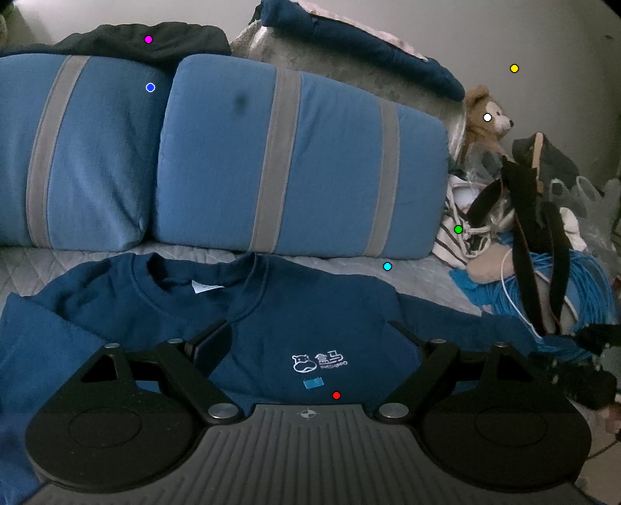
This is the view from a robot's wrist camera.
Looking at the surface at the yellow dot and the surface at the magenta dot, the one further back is the surface at the yellow dot.
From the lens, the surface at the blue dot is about 33.5 centimetres away.
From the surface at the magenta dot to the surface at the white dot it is 96.1 centimetres.
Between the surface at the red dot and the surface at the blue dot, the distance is 48.7 centimetres.
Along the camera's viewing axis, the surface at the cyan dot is 52.9 centimetres out.
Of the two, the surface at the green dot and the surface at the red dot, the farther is the surface at the green dot.
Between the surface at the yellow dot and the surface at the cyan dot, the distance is 112.7 centimetres.
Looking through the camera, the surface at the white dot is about 72.7 centimetres away.
